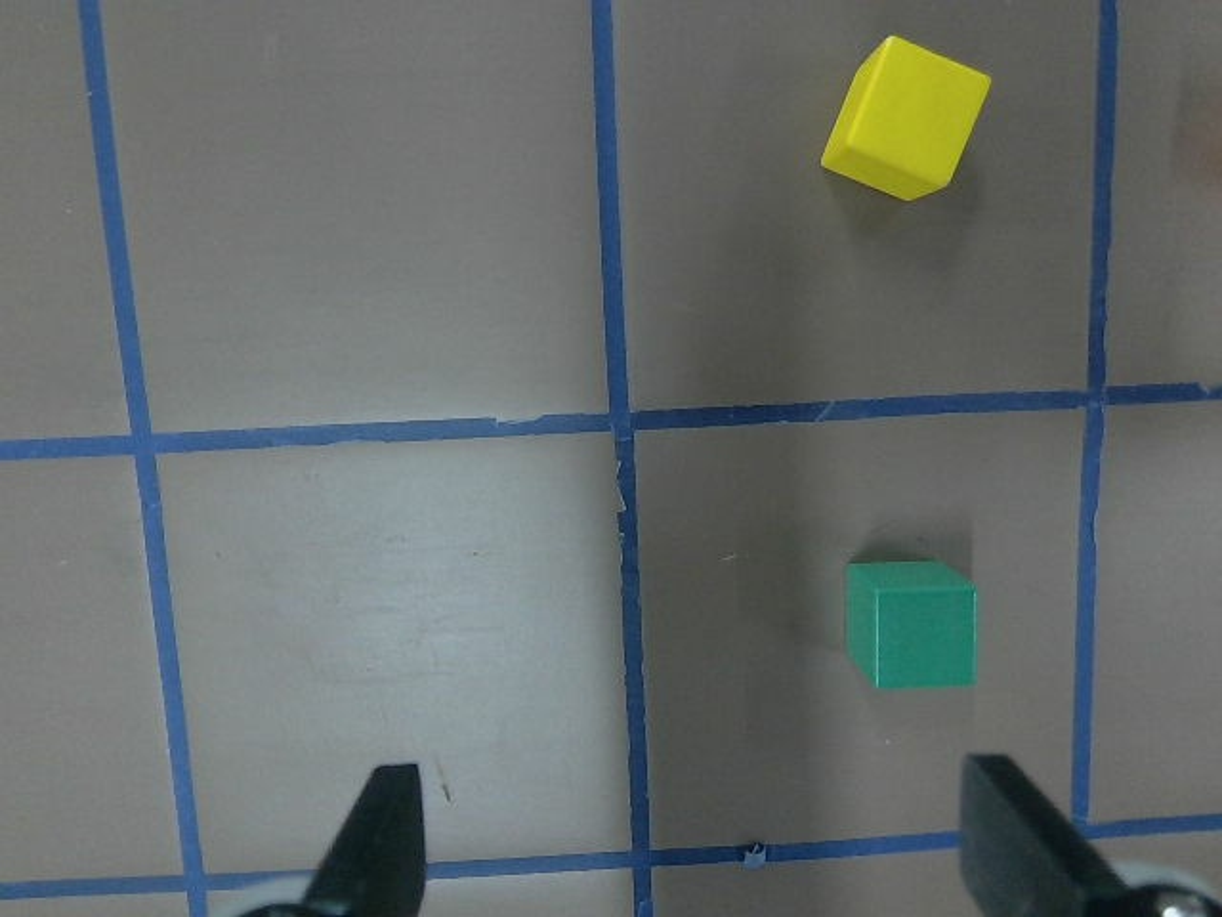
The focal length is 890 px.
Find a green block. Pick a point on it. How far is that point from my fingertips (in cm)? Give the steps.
Where the fingertips would meet: pixel (684, 779), depth ≈ 16.0 cm
Green block: pixel (909, 610), depth ≈ 41.3 cm
Ahead = object depth − fingertip depth = 41.3 − 16.0 = 25.3 cm
Right of the fingertips ≈ 12.4 cm
Down from the fingertips ≈ 1.2 cm
Distance = √(ahead² + right² + down²) = √(25.3² + 12.4² + 1.2²) = 28.2 cm
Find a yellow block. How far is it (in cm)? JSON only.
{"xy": [905, 123], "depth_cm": 38.4}
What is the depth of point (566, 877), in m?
0.483
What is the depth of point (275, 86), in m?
0.421
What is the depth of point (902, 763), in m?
0.478
